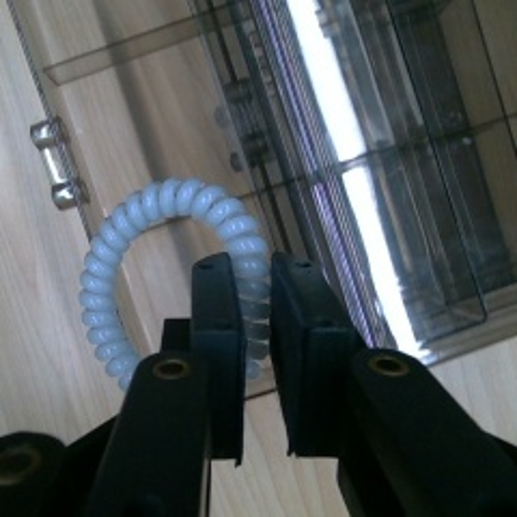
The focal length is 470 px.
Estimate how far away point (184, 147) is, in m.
0.266
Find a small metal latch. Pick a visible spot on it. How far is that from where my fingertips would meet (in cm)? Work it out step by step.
Where the fingertips would meet: pixel (247, 285), depth ≈ 11.2 cm
Small metal latch: pixel (48, 132), depth ≈ 17.9 cm
Ahead = object depth − fingertip depth = 17.9 − 11.2 = 6.7 cm
Right of the fingertips ≈ -7.1 cm
Down from the fingertips ≈ -5.5 cm
Total distance = √(ahead² + right² + down²) = √(6.7² + (-7.1)² + (-5.5)²) = 11.2 cm
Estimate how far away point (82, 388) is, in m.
0.268
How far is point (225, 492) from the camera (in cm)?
27.4
